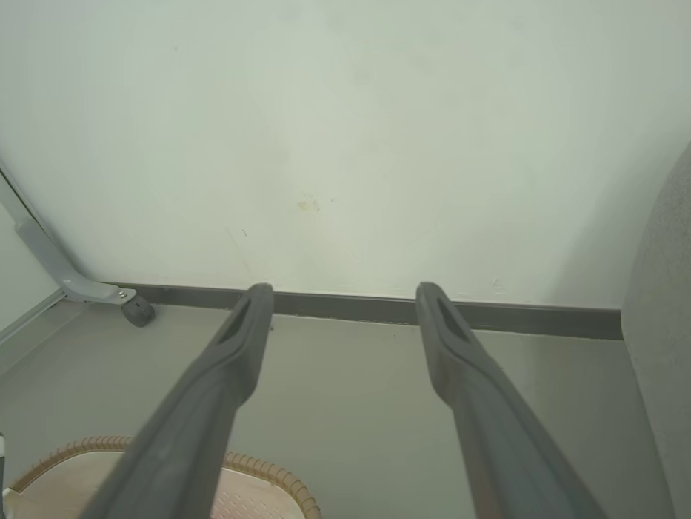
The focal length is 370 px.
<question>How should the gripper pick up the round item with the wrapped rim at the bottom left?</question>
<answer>Grip it gently by its rim and lift it slowly, keeping it level.</answer>
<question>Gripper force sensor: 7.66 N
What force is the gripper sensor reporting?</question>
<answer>7.66 N</answer>
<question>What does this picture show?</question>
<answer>Two grey gripper fingers reach towards a pale wall with a dark baseboard, above a grey floor with a round, wrapped-rim item at the bottom left and a caster wheel on a metal leg at the left.</answer>
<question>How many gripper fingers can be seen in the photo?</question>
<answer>Two</answer>
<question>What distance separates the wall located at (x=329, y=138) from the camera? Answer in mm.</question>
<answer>I'd say 438 millimetres.</answer>
